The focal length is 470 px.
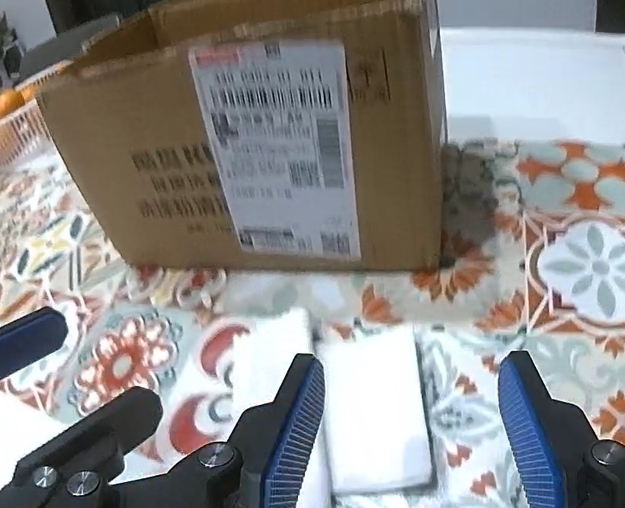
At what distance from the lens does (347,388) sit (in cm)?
21.9

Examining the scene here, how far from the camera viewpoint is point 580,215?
26.4cm

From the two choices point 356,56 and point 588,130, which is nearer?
point 356,56

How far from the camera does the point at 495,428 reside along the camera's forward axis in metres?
0.186

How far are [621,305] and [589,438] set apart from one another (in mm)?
172

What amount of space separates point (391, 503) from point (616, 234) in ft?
0.676

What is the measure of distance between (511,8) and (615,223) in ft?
4.014

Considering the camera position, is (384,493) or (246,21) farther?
(246,21)

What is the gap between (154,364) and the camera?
0.265m

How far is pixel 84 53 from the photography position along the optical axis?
282 millimetres

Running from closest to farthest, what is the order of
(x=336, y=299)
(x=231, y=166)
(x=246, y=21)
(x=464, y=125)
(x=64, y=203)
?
(x=231, y=166), (x=336, y=299), (x=246, y=21), (x=464, y=125), (x=64, y=203)

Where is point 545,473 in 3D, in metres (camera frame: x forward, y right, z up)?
(0.073, 0.041, -0.042)

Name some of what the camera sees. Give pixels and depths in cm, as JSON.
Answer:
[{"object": "box", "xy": [266, 143], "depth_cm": 22.3}, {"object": "folded cloth", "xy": [376, 402], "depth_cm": 20.8}]

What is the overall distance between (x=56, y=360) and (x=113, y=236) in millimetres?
96

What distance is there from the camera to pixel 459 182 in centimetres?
31.8

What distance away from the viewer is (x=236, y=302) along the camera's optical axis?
28.5 cm

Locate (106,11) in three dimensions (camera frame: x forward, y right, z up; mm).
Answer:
(1756, -972, 1038)

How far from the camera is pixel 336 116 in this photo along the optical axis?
20.3cm
